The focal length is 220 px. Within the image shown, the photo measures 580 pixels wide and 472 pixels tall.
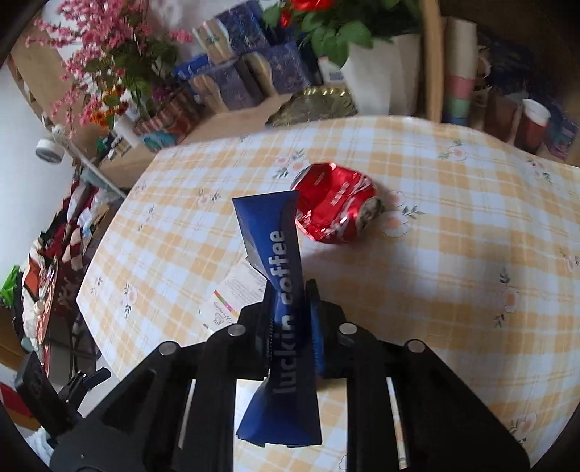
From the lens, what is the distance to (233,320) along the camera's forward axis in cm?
24.6

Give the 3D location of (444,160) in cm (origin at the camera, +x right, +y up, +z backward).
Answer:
(23.1, 10.8, -26.3)

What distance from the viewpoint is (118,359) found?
0.261m

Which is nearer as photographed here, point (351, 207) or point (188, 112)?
point (351, 207)

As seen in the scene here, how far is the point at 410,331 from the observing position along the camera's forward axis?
0.594ft

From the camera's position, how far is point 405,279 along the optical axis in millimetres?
209

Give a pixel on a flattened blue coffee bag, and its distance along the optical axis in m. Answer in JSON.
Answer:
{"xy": [286, 276], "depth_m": 0.108}

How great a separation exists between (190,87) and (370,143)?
27.66 inches

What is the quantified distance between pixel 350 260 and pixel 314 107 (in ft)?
1.370

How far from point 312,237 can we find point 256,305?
0.158 metres

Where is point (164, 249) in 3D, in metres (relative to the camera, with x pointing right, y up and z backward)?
(-0.222, -0.030, -0.350)

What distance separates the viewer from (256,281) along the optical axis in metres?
0.264

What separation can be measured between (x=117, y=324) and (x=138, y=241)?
182 mm

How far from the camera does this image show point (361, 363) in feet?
0.200

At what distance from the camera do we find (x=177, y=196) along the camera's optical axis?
42.0 cm

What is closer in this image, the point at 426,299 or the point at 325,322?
the point at 325,322

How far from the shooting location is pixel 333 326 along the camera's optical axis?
0.278ft

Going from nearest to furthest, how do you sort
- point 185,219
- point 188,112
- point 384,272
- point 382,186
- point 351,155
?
point 384,272 < point 382,186 < point 351,155 < point 185,219 < point 188,112

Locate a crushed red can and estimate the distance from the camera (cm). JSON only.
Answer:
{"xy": [335, 203], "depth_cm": 24.1}
